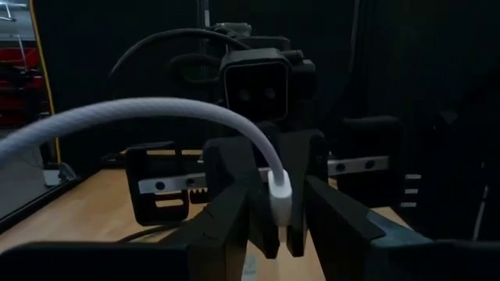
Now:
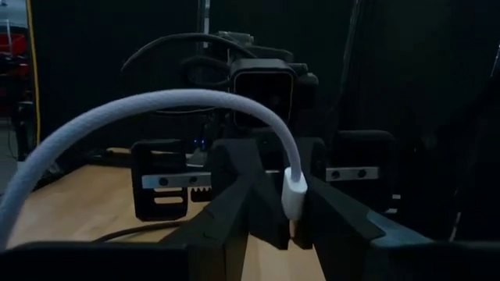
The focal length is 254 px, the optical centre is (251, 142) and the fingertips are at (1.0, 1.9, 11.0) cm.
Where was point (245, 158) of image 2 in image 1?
[237, 157]
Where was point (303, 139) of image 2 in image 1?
[301, 133]
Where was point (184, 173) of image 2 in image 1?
[180, 176]
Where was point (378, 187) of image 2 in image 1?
[389, 178]
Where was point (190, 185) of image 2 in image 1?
[187, 187]
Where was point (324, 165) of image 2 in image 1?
[325, 160]
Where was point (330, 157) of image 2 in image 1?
[336, 148]
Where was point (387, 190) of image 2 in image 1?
[398, 183]
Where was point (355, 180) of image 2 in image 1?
[362, 172]
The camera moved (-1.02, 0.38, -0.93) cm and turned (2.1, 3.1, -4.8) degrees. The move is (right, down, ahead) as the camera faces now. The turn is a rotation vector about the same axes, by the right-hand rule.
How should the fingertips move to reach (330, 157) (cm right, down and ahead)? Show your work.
Same point in image 1: (336, 148)
Lens distortion: small
With the camera's turn undone = (336, 148) rotated by (-2.1, -3.1, 4.8) degrees = (320, 164)
Parallax in x = 320 - 330 = -10 px
Pixels from centre = 320 - 251 = 69 px
Depth = (focal length * move right - pixels from centre * move ahead) / parallax = (254 * (-1.02) - 69 * (-0.93)) / (-10) = (-259.08 - (-64.17)) / (-10) = -194.91 / (-10) = 19.5 cm
Right of the camera = (x - centre x) * depth / focal length = (330 - 251) * 19.5 / 254 = 6.1 cm
Down from the camera = (y - centre y) * depth / focal length = (157 - 142) * 19.5 / 254 = 1.2 cm
Offset = (right, down, depth) - fingertips = (6.1, 1.2, 19.5) - (1.0, 1.9, 11.0) = (5.1, -0.7, 8.5) cm
Between the fingers? no
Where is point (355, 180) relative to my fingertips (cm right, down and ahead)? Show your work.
Same point in image 1: (362, 172)
Lens distortion: small, but there's too little parallax to triangulate reliably
Depth: about 19.6 cm
Right of the camera = (x - centre x) * depth / focal length = (355 - 251) * 19.6 / 254 = 8.0 cm
Down from the camera = (y - centre y) * depth / focal length = (180 - 142) * 19.6 / 254 = 2.9 cm
Offset = (right, down, depth) - fingertips = (8.0, 2.9, 19.6) - (1.0, 1.9, 11.0) = (7.0, 1.0, 8.6) cm
Between the fingers? no
